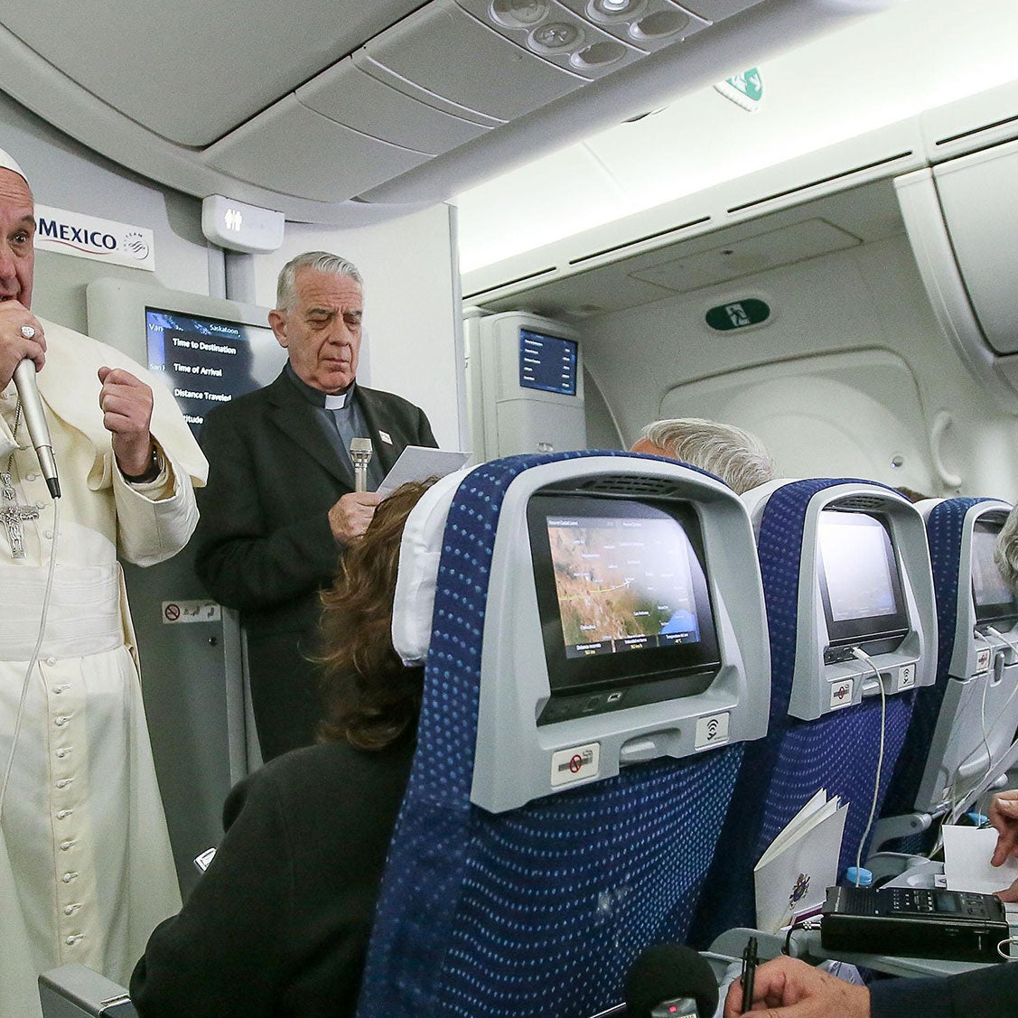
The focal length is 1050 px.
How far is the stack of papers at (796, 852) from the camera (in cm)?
185.8
